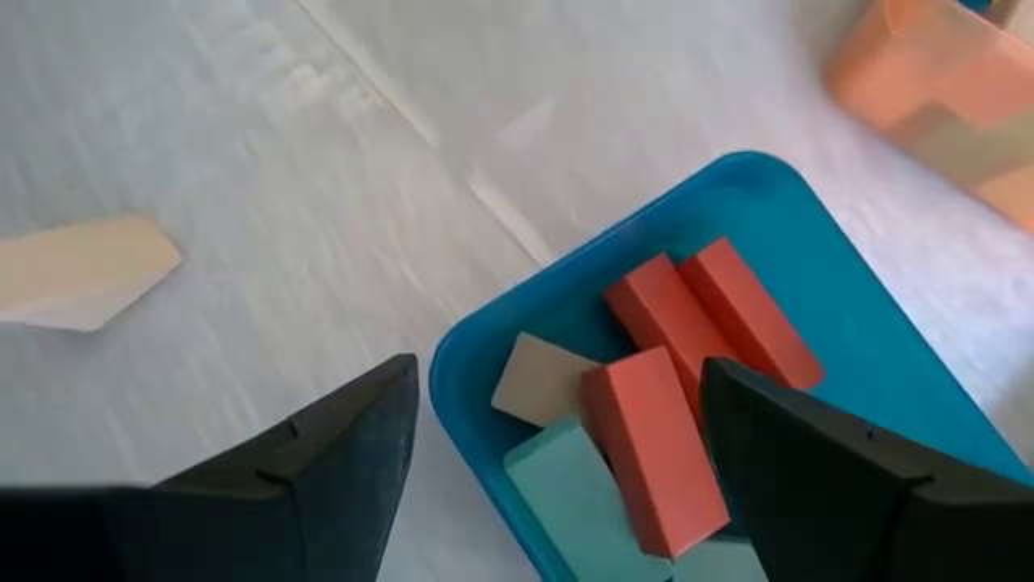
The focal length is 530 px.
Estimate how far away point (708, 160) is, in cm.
23.1
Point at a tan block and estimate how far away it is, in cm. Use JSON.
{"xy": [81, 269], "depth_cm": 18.3}
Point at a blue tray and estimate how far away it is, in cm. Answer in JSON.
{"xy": [748, 201], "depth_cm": 17.2}
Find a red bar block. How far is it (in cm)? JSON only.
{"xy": [634, 401], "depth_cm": 16.5}
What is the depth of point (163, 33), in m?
0.23
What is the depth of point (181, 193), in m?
0.21
